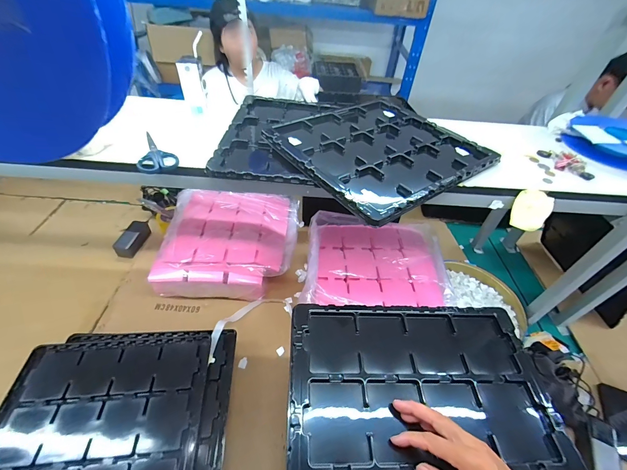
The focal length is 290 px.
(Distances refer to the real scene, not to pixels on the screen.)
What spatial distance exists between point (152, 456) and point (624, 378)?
1118 millimetres

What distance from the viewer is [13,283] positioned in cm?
83.5

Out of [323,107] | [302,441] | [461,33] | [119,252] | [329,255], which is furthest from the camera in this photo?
[461,33]

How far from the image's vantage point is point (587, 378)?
30.03 inches

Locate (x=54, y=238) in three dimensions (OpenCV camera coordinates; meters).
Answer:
(-0.878, 0.011, 0.967)

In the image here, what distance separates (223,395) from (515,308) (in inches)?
32.10

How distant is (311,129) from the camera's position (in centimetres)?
61.5

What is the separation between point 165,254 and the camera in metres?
0.747

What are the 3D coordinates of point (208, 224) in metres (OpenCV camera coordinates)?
(-0.305, -0.031, 0.830)

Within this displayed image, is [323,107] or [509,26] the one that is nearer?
[323,107]

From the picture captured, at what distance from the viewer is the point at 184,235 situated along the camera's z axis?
762 millimetres

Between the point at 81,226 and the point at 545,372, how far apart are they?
1461 mm

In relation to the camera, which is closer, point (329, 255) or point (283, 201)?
point (329, 255)

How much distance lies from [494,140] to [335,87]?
1520mm

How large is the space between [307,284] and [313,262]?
5.8cm

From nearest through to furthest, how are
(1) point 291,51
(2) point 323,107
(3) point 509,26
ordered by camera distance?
(2) point 323,107
(3) point 509,26
(1) point 291,51

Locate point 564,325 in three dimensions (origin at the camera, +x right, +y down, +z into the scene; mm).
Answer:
(751, 272, 852)

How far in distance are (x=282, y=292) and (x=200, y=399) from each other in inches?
14.36

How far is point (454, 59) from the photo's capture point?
159.2 cm

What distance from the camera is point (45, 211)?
102.9 cm

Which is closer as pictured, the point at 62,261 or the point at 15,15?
the point at 15,15

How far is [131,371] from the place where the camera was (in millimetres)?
606

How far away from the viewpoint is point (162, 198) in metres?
1.092
